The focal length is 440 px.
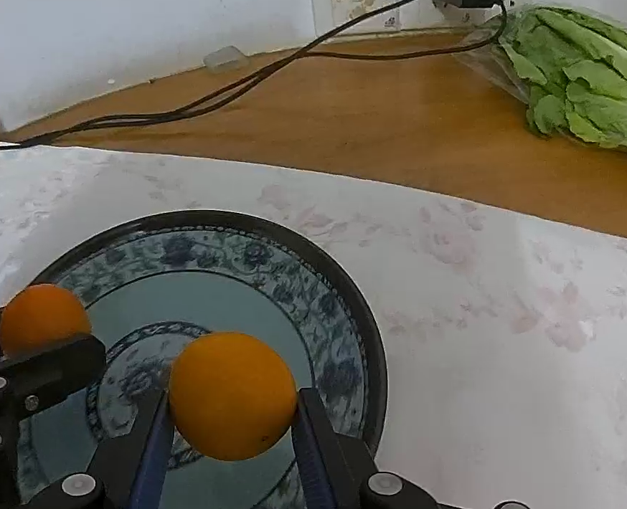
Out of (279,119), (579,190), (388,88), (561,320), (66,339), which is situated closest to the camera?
(66,339)

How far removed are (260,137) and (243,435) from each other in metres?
0.238

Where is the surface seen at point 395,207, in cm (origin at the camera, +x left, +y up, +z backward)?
(-4.5, 2.6, -24.0)

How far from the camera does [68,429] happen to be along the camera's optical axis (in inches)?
5.97

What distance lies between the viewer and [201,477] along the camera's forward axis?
0.142m

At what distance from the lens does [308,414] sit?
9.9 centimetres

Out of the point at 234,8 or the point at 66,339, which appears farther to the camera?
the point at 234,8

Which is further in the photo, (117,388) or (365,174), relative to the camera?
(365,174)

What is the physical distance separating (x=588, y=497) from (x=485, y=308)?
0.319ft

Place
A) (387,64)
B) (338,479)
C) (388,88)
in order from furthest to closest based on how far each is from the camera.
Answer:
(387,64), (388,88), (338,479)

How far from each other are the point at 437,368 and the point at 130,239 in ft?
0.514

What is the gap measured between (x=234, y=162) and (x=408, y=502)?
24.5 centimetres

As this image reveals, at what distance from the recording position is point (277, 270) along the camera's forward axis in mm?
198

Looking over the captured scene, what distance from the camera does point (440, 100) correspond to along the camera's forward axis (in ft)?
1.072

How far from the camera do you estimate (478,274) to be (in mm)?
206

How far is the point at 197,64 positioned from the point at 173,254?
262mm

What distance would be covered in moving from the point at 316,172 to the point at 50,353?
0.628ft

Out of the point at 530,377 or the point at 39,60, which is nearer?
the point at 530,377

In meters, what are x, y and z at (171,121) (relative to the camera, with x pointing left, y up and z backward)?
(0.107, 0.106, -0.322)

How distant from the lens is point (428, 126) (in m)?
0.301

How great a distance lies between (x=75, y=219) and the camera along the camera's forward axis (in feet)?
0.815

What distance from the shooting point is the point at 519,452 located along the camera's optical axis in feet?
0.483

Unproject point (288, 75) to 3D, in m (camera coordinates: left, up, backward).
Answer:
(0.018, 0.156, -0.363)
